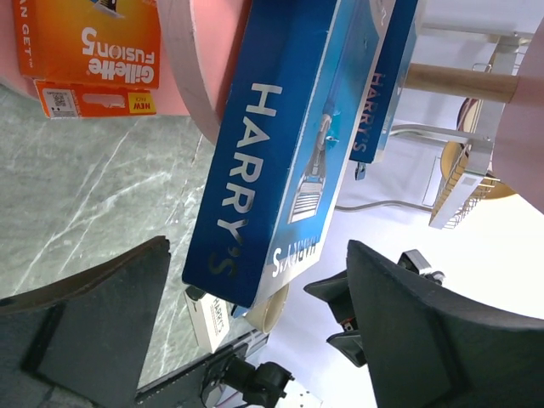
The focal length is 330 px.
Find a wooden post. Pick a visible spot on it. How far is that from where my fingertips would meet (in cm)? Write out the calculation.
Where the fingertips would meet: pixel (257, 245), depth ≈ 14.9 cm
Wooden post: pixel (440, 80), depth ≈ 38.4 cm
Forward = object depth - fingertip depth = 38.4 - 14.9 = 23.5 cm
Right of the fingertips ≈ 20.4 cm
Down from the fingertips ≈ -16.4 cm
Total distance = √(forward² + right² + down²) = √(23.5² + 20.4² + (-16.4)²) = 35.2 cm
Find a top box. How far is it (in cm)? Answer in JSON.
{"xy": [74, 42], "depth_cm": 21.4}
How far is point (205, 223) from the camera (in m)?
0.127
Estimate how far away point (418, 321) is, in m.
0.076
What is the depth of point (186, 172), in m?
0.444
